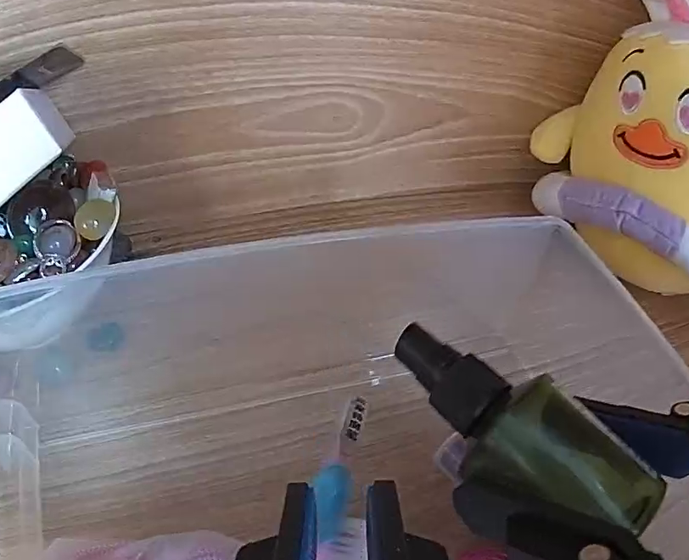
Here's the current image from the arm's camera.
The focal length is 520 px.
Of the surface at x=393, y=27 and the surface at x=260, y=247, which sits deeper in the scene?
the surface at x=393, y=27
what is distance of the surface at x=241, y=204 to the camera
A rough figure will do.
0.31 m
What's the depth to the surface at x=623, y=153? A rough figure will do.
0.27 m
